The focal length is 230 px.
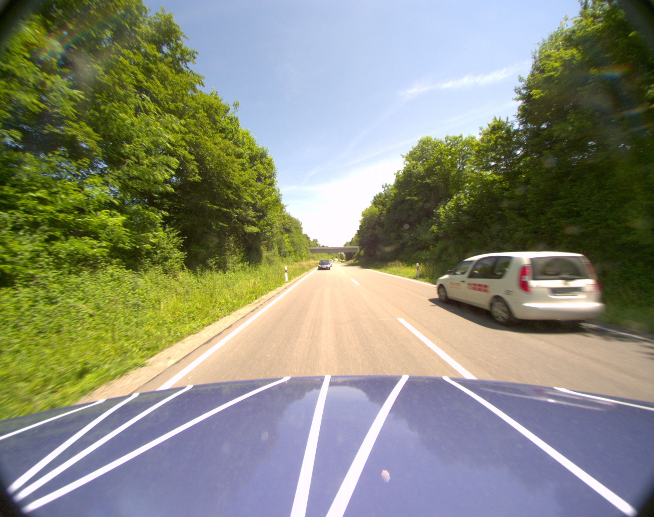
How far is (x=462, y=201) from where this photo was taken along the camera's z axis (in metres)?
18.2

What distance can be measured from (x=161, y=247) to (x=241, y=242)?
32.9 ft

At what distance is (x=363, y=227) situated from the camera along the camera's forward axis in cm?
6059

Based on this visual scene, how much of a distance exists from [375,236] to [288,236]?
782 inches

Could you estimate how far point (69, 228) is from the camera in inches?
262

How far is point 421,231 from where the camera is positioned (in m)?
30.3

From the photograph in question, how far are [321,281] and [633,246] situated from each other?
14.5 metres

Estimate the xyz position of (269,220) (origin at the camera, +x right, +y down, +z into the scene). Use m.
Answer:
(-5.05, -3.43, 19.60)

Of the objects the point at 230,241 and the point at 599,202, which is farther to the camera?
the point at 230,241

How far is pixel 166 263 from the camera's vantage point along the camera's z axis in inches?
397

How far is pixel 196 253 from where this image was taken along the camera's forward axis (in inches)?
471

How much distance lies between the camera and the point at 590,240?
30.4 ft

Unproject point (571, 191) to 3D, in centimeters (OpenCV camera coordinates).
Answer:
(1085, -311, 1027)

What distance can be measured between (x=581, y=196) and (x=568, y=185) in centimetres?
234

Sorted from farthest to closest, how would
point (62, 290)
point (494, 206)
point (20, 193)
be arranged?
point (494, 206)
point (20, 193)
point (62, 290)

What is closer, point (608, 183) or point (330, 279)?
point (608, 183)

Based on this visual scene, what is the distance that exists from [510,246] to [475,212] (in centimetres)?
452

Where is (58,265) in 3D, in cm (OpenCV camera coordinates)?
(-763, 12, 649)

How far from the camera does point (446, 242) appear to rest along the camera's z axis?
68.1 ft

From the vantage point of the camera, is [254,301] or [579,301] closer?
[579,301]

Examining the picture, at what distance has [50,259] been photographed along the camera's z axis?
6.27 metres

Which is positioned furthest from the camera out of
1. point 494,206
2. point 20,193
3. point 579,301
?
point 494,206

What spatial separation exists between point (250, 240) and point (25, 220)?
14.7 meters
